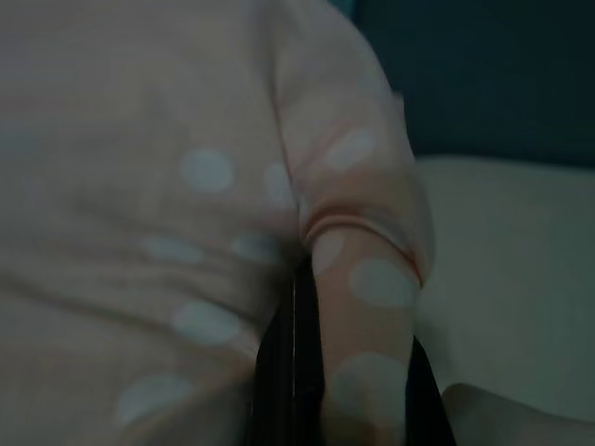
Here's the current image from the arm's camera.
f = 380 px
Q1. Relative to the camera, is point (201, 34) nearer than point (44, 395)?
(1) Yes
(2) No
A1. (2) No

Q2. Is point (286, 219) or point (408, 227) the nearer one?
(1) point (408, 227)
(2) point (286, 219)
A2. (1) point (408, 227)

Q3. From this vantage point, how far off is point (178, 344)?
(1) 0.12 metres
(2) 0.08 metres
(3) 0.05 metres
(4) 0.04 metres
A3. (2) 0.08 metres

Q4. Under 0.15 metres from the camera, point (43, 419)?
(1) No
(2) Yes
A4. (2) Yes

Q5. Between point (408, 227) and point (286, 219), what's the distance?
(1) 0.03 metres
(2) 0.15 metres
(3) 0.33 metres
(4) 0.07 metres
A5. (1) 0.03 metres

Q6. Please report the distance between the lens and point (332, 265).
(1) 0.07 metres
(2) 0.15 metres
(3) 0.01 metres
(4) 0.03 metres
A6. (1) 0.07 metres

